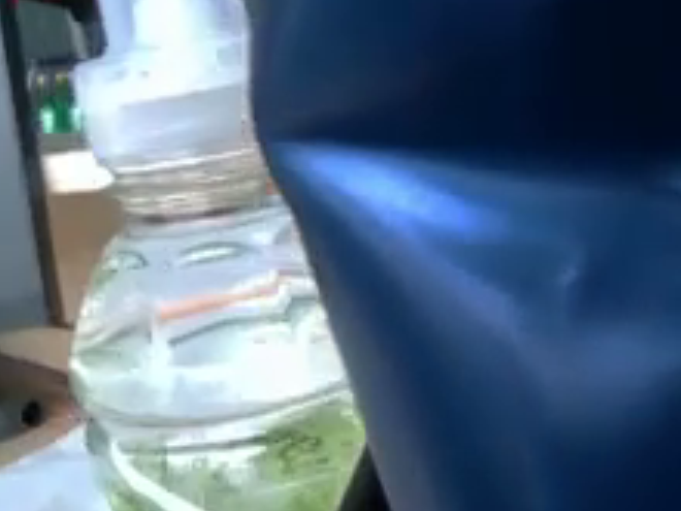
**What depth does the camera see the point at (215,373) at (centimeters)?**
Around 19.4 cm.

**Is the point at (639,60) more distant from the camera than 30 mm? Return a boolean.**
True

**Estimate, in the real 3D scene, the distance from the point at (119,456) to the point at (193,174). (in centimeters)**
Around 5.6 cm.

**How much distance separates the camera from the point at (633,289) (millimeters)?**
Around 48 mm.

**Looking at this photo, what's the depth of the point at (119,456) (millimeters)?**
Around 205 mm.

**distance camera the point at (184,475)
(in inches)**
Around 7.7 in.

